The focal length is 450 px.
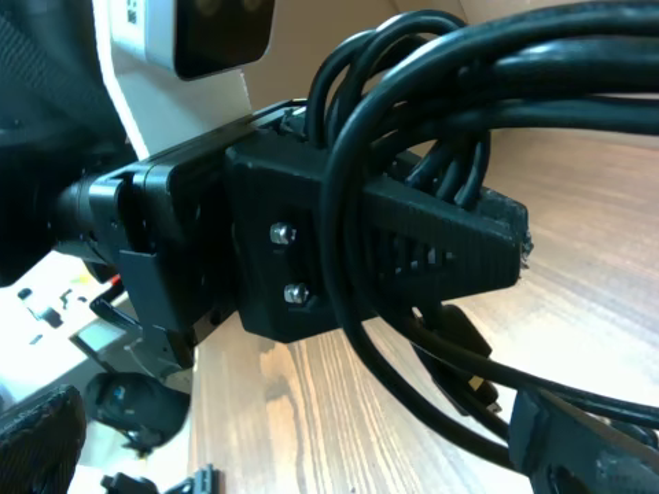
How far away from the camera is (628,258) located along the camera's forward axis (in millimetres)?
510

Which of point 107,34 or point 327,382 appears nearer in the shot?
point 107,34

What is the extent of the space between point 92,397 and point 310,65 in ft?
6.617

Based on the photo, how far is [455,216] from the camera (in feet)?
0.363

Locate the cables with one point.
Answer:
(516, 55)

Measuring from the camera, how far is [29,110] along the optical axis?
16.3 cm

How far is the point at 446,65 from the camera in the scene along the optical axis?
90 mm

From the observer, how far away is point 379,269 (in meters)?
0.126

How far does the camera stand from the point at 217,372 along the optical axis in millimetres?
782

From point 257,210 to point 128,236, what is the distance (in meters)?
0.035

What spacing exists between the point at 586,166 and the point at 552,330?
322mm

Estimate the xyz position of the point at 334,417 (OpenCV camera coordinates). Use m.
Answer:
(0.005, 0.211, 0.550)

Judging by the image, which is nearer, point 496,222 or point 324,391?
point 496,222

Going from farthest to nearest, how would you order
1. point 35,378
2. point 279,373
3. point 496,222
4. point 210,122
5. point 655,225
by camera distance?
1. point 35,378
2. point 279,373
3. point 655,225
4. point 210,122
5. point 496,222

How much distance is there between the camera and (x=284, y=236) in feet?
0.403

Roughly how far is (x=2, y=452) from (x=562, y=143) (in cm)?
86.1

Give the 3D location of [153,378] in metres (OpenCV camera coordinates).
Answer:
(-0.940, 0.699, 2.315)

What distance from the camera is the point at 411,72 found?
0.093m
